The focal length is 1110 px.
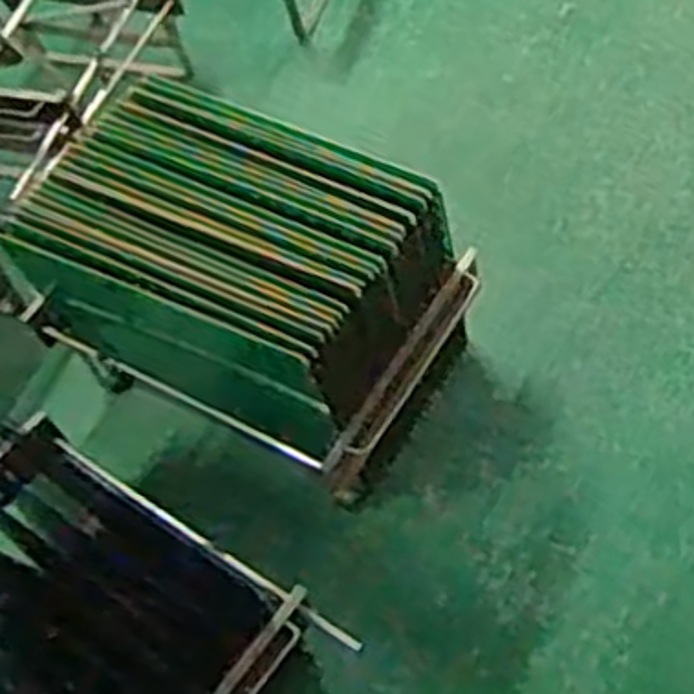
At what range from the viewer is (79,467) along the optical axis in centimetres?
183.7

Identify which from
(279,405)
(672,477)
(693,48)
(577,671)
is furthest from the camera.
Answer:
(693,48)

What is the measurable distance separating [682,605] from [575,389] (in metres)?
0.426

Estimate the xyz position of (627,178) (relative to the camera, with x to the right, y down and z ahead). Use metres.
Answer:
(0.560, -0.338, 2.156)

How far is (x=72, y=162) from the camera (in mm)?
1881

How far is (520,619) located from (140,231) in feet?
2.747

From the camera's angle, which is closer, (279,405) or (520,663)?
(520,663)

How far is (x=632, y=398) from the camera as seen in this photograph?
1883 millimetres

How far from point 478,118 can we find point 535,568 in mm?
1037

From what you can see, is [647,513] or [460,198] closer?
[647,513]

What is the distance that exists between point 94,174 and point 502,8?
1.202 meters

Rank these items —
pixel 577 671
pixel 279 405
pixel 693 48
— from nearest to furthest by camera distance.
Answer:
1. pixel 577 671
2. pixel 279 405
3. pixel 693 48

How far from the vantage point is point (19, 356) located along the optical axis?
206.9 cm

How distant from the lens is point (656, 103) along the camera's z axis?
227.5 centimetres

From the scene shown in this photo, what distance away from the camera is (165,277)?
172.1 centimetres

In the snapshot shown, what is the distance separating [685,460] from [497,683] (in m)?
0.482

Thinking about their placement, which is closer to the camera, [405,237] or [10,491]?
[405,237]

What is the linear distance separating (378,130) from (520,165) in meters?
0.330

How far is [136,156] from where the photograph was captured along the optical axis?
181.3 centimetres

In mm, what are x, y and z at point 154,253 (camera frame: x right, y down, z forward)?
(-290, -146, 1765)

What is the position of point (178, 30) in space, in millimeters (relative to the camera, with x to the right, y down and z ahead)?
(-369, -706, 2511)

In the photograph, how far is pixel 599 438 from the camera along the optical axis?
72.55 inches

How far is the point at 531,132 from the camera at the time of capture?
227.0cm
